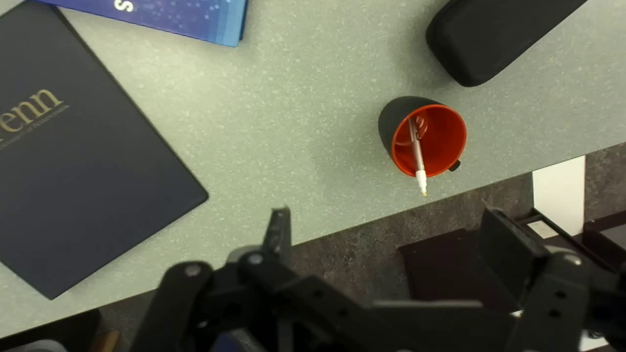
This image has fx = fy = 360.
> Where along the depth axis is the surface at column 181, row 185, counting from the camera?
It's 47.8 centimetres away.
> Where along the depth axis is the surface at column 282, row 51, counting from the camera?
It's 43.0 centimetres away.
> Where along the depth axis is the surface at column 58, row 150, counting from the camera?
It's 43.1 centimetres away.
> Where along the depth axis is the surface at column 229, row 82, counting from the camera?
It's 43.7 centimetres away.
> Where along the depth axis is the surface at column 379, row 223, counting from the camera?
It's 150.4 centimetres away.
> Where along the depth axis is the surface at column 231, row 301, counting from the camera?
It's 11.3 centimetres away.
